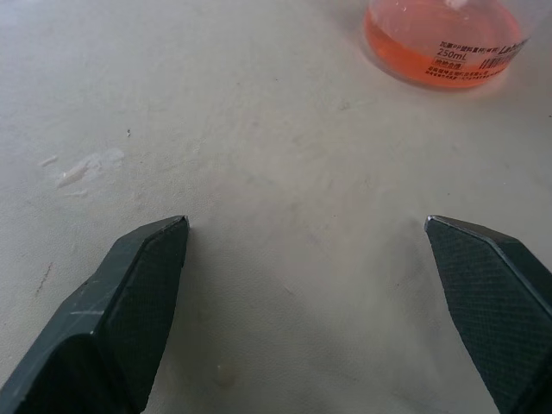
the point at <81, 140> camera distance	0.116 metres.
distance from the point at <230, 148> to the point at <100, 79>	0.061 metres.
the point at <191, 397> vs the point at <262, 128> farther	The point at <262, 128>.
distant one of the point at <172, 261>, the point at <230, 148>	The point at <230, 148>.
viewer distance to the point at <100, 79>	0.131 metres.
